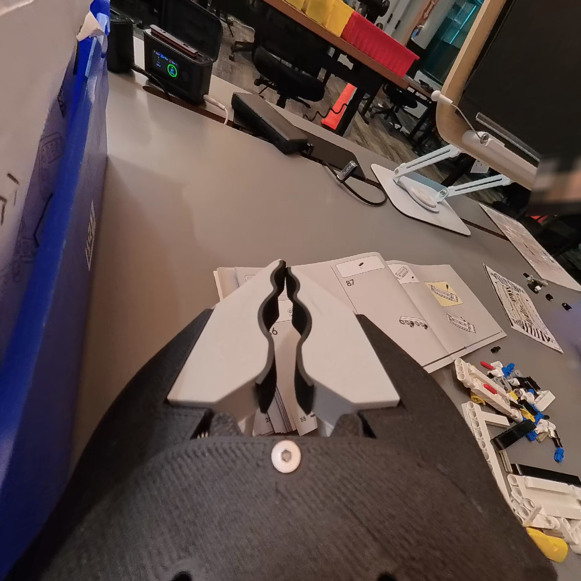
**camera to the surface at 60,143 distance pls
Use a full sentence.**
From where the picture was taken, the surface at 60,143 is about 9.7cm away.

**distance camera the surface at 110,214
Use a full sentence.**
From where the picture was taken, the surface at 110,214 is about 19.1cm away.

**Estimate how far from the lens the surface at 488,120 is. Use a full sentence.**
From the lens, the surface at 488,120 is about 32.2cm away.

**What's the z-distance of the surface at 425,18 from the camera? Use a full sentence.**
The distance from the camera to the surface at 425,18 is 473.0cm.

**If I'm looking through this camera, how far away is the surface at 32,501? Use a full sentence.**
The camera sees the surface at 32,501 at a depth of 5.4cm.

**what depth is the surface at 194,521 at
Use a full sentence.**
From the lens, the surface at 194,521 is about 4.2cm away.

